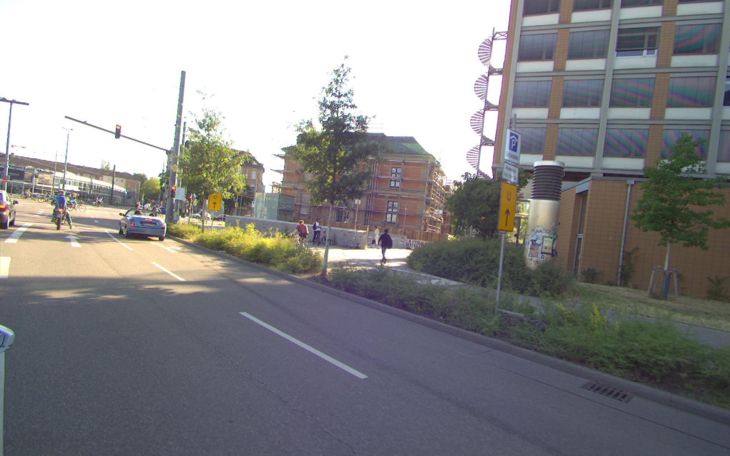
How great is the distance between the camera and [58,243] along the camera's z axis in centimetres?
1214

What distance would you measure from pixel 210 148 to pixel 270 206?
22184mm

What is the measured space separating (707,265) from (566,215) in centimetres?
685

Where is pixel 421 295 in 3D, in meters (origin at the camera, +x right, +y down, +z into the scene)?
(1.20, 1.19, 8.17)

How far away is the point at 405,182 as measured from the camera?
1794 inches

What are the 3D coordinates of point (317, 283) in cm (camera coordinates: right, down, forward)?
(-134, 119, 1023)

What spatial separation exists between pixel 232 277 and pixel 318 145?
4.24 meters

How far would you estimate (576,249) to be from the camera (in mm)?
20167

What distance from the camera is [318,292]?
30.8ft

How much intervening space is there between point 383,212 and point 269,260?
1321 inches

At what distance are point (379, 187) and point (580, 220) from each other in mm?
28784

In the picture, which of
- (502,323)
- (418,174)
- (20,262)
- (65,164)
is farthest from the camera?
(65,164)

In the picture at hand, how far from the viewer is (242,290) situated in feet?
27.6

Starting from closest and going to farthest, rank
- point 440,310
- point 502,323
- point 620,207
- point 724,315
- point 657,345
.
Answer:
1. point 657,345
2. point 502,323
3. point 440,310
4. point 724,315
5. point 620,207

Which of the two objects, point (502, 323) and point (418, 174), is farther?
point (418, 174)

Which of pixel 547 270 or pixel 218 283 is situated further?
pixel 547 270

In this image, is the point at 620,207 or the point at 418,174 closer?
the point at 620,207

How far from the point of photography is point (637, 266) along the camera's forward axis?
1713 cm

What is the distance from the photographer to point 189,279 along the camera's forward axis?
8.89 meters

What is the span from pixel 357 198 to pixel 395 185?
4021 cm

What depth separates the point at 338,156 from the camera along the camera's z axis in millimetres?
11440

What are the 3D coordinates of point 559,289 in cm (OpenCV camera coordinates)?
(599, 154, 1164)

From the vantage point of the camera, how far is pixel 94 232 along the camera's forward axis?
61.0 feet
